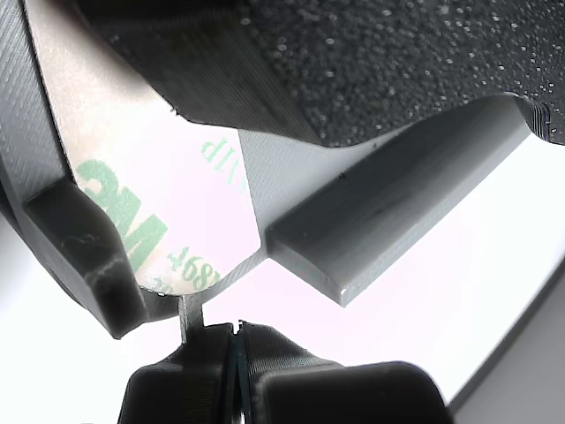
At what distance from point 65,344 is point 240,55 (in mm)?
139

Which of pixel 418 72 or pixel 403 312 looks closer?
pixel 418 72

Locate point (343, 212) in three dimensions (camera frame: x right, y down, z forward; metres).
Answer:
(0.011, -0.003, 0.130)

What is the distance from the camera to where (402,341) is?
376 millimetres

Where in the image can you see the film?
(191, 311)

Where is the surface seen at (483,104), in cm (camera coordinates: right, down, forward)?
(5.3, -3.3, 15.8)

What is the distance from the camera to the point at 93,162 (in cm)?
8.6

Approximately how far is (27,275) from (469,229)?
0.290 m

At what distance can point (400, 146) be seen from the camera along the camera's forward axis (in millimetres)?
146

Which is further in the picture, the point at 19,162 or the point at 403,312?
the point at 403,312

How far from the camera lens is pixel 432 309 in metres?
0.391

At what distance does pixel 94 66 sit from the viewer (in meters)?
0.078

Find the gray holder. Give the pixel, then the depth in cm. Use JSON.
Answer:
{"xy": [387, 220], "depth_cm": 12.9}

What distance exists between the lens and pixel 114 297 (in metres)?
0.073

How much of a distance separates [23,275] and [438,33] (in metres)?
0.128

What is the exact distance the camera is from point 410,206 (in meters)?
0.132

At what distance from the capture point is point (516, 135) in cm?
15.4

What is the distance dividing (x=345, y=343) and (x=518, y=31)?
265mm

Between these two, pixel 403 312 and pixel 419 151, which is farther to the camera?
pixel 403 312
